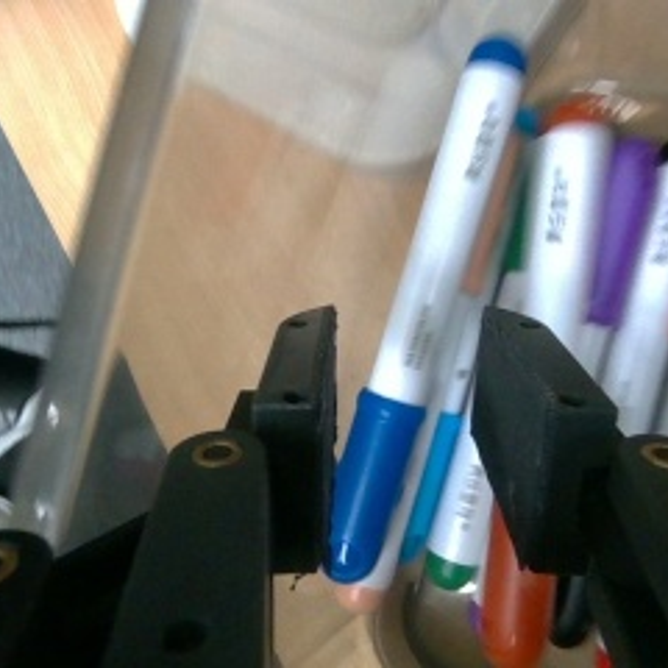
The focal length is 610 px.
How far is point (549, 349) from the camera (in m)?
0.088
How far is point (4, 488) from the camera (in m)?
0.296
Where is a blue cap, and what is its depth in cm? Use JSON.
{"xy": [496, 48], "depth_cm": 14.3}
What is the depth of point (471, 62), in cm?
14.5
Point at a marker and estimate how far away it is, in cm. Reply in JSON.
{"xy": [393, 396], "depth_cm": 14.6}
